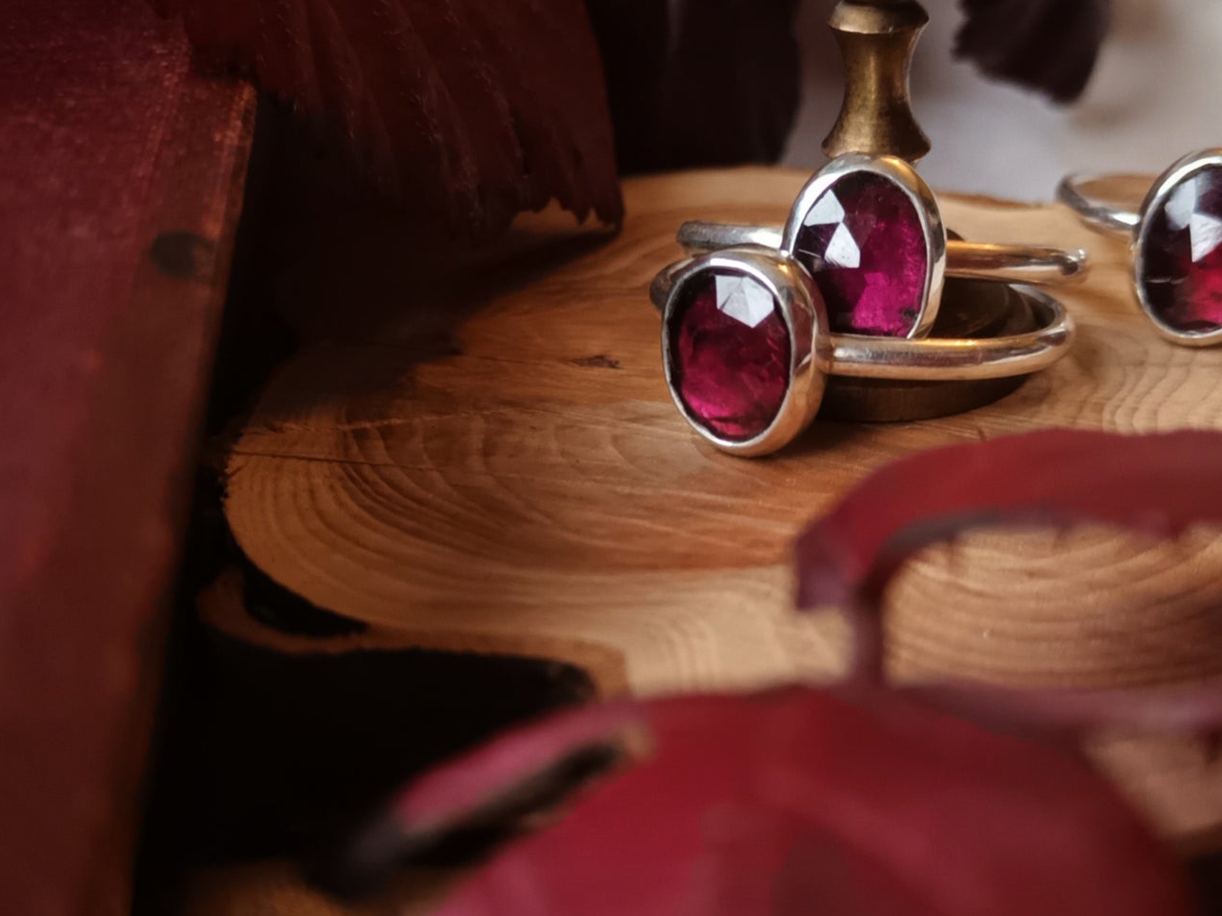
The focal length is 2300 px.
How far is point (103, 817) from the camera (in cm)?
10.2
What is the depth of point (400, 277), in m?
0.158
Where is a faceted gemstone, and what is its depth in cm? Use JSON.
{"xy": [730, 354], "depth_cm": 13.1}
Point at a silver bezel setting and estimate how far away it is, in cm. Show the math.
Position in the image: (800, 343)
Edges: (742, 247), (781, 445)
Size in the image = sqrt((781 - 742)^2 + (445 - 247)^2) = 202 px
True size: about 1.1 cm
Depth = focal length * true size / size in the image = 2300 * 1.1 / 202 = 12.5 cm
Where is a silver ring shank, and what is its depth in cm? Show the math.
Position in the image: (931, 348)
Edges: (654, 303), (1059, 352)
Size in the image = sqrt((1059 - 654)^2 + (352 - 303)^2) = 408 px
True size: about 2.4 cm
Depth = focal length * true size / size in the image = 2300 * 2.4 / 408 = 13.5 cm
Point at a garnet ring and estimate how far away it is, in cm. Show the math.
Position in the image: (794, 349)
Edges: (662, 346), (1063, 354)
Size in the image = sqrt((1063 - 662)^2 + (354 - 346)^2) = 401 px
True size: about 2.3 cm
Depth = focal length * true size / size in the image = 2300 * 2.3 / 401 = 13.2 cm
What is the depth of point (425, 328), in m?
0.150
